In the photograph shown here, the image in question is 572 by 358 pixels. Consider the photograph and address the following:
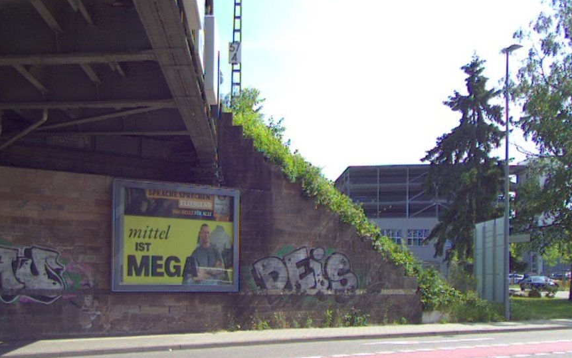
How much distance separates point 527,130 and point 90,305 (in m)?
34.9

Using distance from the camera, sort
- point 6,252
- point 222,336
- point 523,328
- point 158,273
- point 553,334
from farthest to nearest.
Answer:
1. point 523,328
2. point 553,334
3. point 158,273
4. point 222,336
5. point 6,252

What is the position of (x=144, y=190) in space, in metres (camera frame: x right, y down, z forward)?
(-3.78, 0.27, 17.24)

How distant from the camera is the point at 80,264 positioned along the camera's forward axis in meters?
16.1

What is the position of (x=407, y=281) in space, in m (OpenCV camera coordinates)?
(4.20, 3.48, 23.69)

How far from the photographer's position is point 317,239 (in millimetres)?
21132

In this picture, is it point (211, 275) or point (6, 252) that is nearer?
point (6, 252)

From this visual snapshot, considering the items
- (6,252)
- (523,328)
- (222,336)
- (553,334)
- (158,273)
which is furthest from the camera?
(523,328)

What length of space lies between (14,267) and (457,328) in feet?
44.7

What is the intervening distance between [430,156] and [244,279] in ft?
85.1

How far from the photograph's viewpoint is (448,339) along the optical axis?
17009mm

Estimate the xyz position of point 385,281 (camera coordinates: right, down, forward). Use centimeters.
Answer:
(333, 339, 2284)

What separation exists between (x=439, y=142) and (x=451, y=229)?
5765 millimetres

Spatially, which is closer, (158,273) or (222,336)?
(222,336)

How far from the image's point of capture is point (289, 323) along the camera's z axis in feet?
63.2

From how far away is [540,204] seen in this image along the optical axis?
38740 mm

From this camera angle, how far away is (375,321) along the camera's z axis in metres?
21.5

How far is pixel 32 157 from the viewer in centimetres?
1730

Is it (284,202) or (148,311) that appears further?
(284,202)

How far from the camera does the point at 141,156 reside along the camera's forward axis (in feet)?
63.8

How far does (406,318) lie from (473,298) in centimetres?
394

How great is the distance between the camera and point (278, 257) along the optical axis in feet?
65.9

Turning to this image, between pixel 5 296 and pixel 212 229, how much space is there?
607cm
